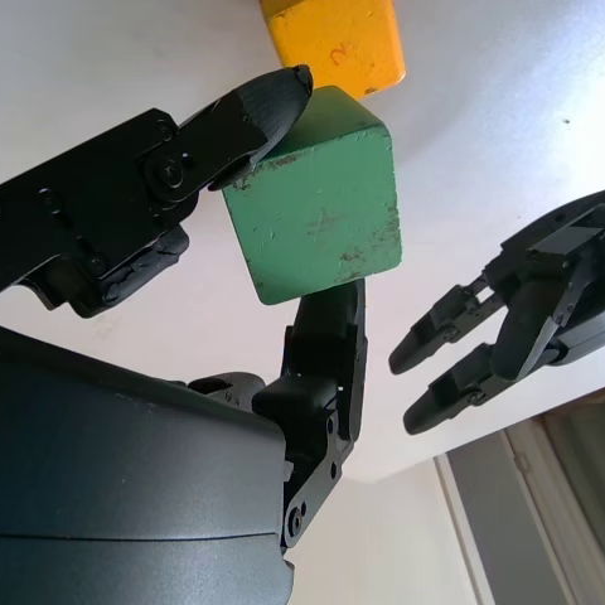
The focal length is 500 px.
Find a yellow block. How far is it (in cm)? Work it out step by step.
Position in the image: (335, 40)
Edge pixels: (277, 50), (402, 50)
Size in the image = 402 - 277 = 125 px
Actual size ≈ 5.2 cm
Distance from the camera = focal length * actual size / size in the image = 500 * 5.2 / 125 = 20.8 cm
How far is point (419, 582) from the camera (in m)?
0.885
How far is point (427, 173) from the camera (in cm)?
37.2
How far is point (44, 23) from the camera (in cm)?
27.8
